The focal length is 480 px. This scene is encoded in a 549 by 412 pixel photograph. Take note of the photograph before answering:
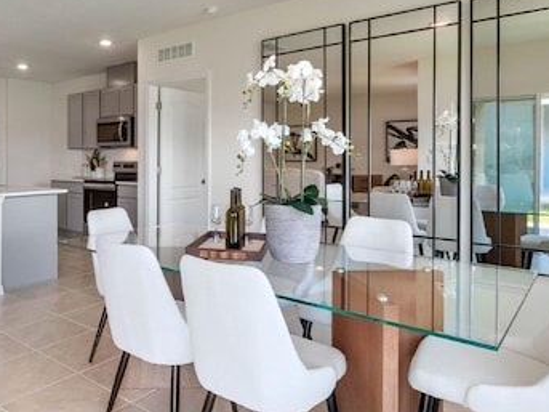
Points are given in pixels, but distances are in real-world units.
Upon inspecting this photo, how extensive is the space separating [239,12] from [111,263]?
317cm

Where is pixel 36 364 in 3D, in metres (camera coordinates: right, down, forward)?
(-1.38, 0.92, 2.63)

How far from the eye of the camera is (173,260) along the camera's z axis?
7.00ft

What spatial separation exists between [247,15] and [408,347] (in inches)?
129

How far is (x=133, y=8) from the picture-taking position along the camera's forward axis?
4023 mm

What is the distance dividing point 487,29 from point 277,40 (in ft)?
5.09

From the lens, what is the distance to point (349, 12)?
3803 millimetres

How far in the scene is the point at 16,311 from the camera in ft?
11.4

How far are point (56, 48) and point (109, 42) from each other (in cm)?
74

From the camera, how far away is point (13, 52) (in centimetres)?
537

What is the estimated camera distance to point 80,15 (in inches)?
162

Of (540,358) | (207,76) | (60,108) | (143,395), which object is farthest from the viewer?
(60,108)

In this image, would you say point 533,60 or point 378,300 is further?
point 533,60

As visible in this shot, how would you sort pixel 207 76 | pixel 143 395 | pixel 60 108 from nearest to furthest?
pixel 143 395 → pixel 207 76 → pixel 60 108

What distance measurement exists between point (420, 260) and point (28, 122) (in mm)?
7141

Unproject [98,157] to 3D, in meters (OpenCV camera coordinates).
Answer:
(-2.71, -0.74, 7.07)

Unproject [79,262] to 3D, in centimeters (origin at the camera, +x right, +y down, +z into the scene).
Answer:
(-226, 65, 530)

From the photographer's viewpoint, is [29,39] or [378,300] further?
[29,39]

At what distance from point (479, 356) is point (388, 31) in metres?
2.50

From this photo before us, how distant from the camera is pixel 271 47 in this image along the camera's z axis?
164 inches

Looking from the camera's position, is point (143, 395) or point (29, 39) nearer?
point (143, 395)

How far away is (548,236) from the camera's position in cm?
326

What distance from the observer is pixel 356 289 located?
184 cm
